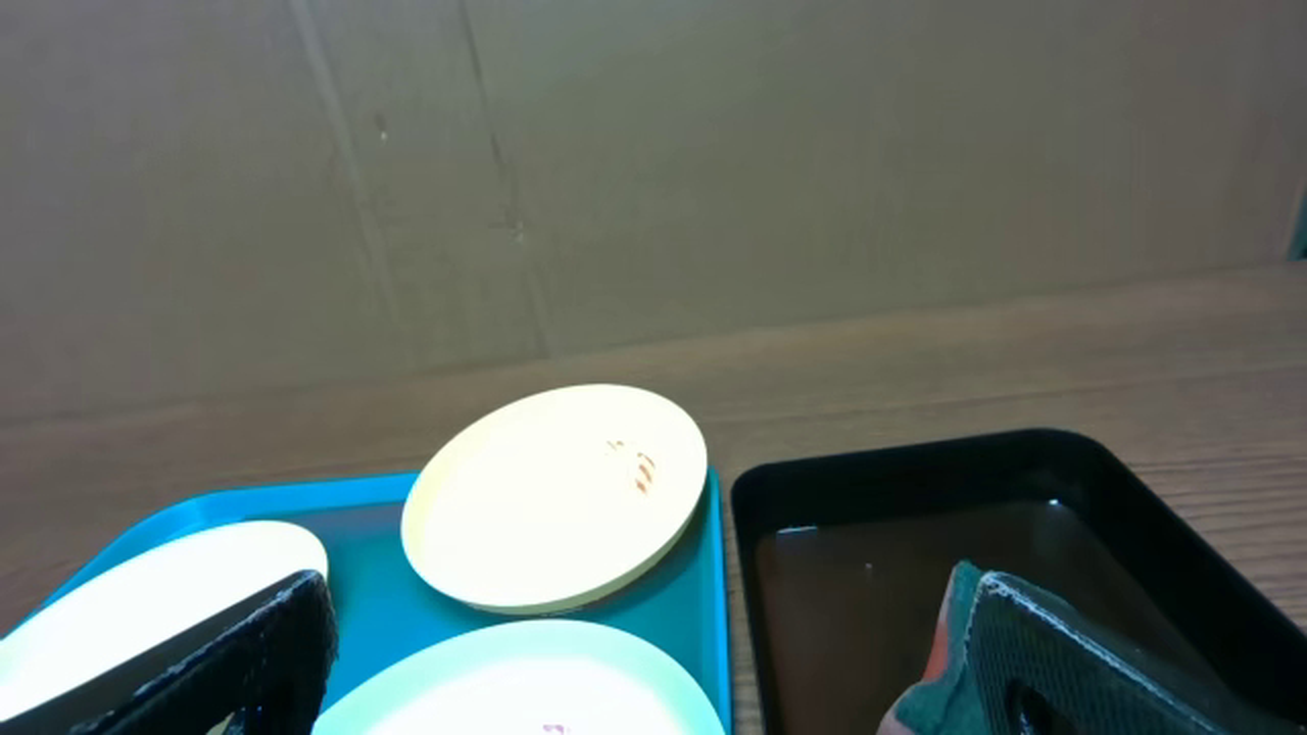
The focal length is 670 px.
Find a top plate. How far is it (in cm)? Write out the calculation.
Location: (556, 493)
Edge pixels: (416, 570), (698, 429)
Size in pixels = √((698 - 416)² + (570 - 429)²) = 315 px
Physical size ≈ 18.3 cm
Distance = focal length · physical size / size in pixels = 670 · 18.3 / 315 = 38.9 cm
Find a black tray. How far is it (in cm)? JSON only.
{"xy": [1024, 501], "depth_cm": 35.6}
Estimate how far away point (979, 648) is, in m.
0.096
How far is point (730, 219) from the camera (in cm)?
59.4
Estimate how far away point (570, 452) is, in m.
0.454
